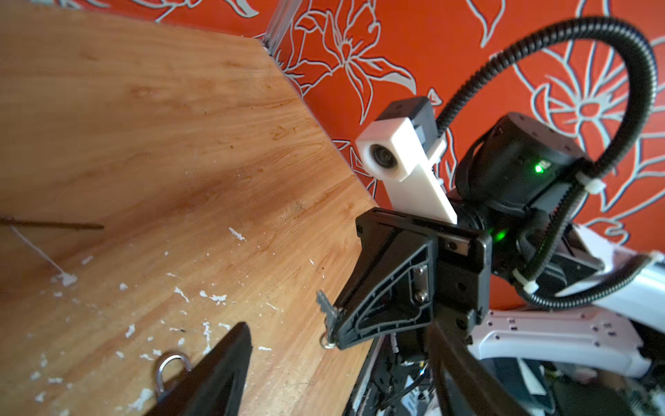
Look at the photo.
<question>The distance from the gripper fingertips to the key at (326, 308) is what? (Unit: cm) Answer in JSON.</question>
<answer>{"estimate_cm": 4.0}</answer>
